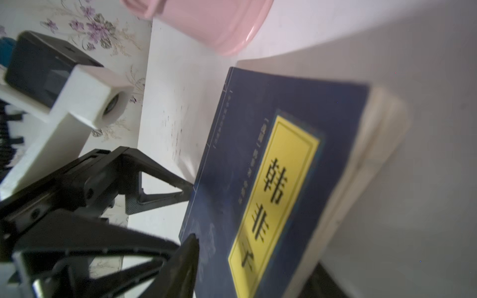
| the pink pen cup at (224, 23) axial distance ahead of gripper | 0.087 m |
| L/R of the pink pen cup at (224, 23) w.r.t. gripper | Left |
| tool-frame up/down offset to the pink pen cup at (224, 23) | 0.110 m up |
